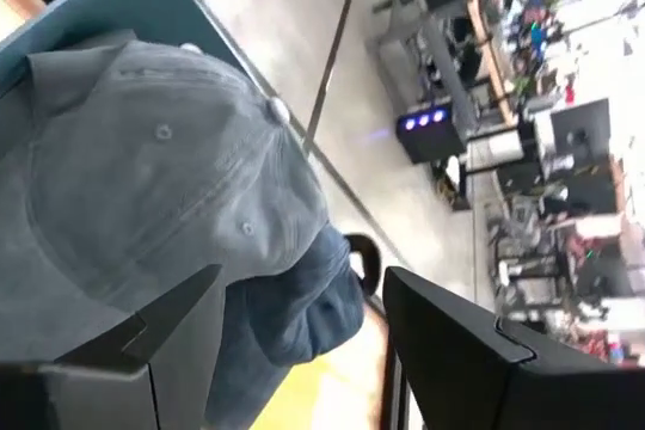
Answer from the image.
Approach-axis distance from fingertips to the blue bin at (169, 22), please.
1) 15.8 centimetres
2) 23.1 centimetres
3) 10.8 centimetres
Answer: 2
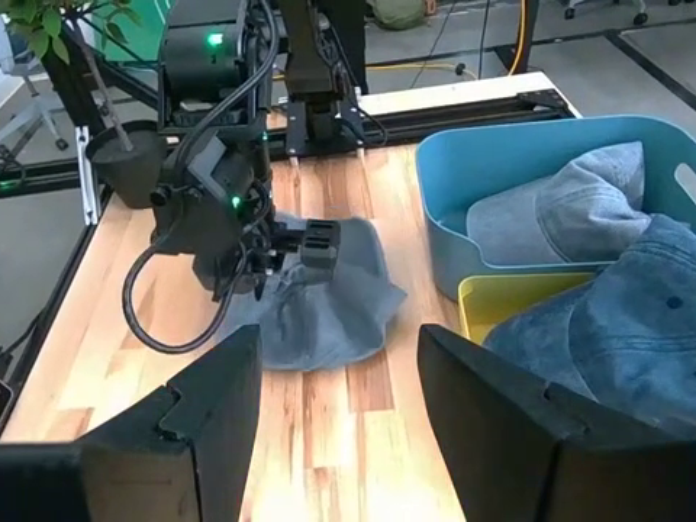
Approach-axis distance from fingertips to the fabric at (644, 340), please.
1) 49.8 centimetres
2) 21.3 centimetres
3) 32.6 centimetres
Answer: 2
